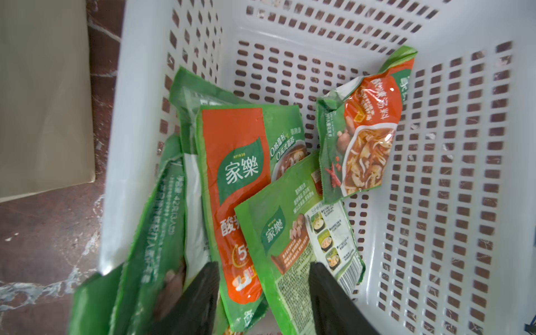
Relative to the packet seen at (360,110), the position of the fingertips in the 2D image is lower.
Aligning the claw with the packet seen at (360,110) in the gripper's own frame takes 9.8cm to the right and 4.8cm up.
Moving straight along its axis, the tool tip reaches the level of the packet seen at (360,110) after 13.4cm.
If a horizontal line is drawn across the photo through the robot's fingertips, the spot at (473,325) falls below it.
